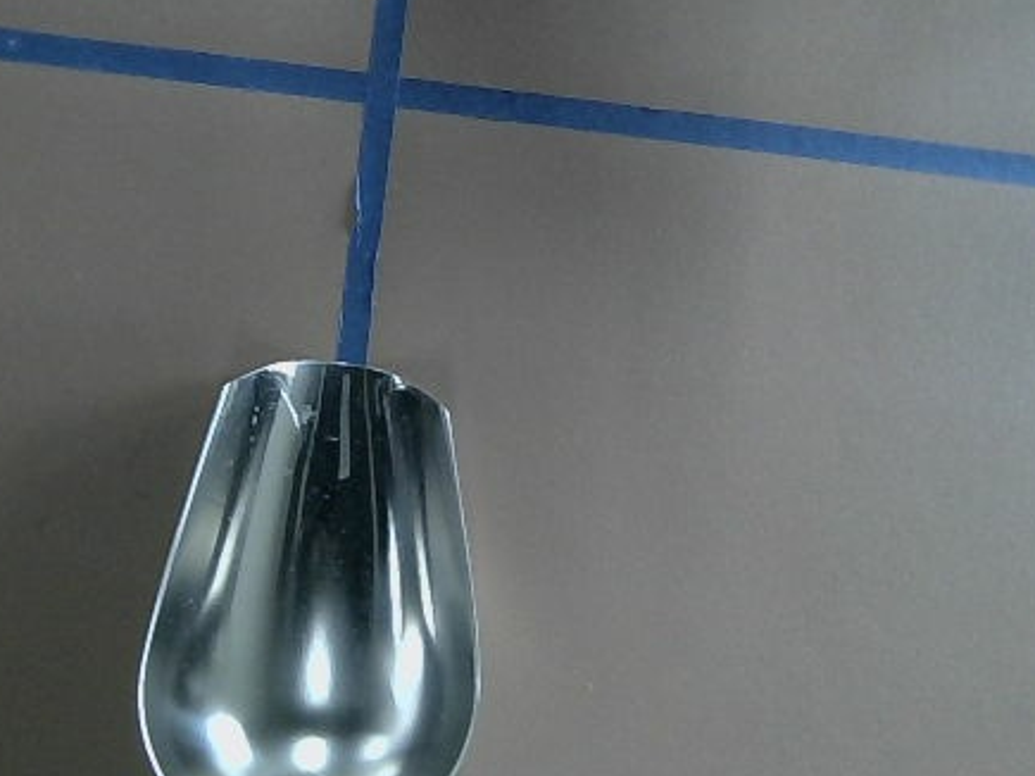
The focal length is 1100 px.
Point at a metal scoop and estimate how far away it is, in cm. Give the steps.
Pixel: (312, 658)
Edge pixels: (141, 695), (477, 695)
Size in the image = 477 - 141 = 336 px
Real size ≈ 9.7 cm
Distance = focal length × real size / size in the image = 1100 × 9.7 / 336 = 31.8 cm
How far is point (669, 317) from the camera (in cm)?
36.1
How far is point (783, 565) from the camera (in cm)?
36.4
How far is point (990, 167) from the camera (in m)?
0.366
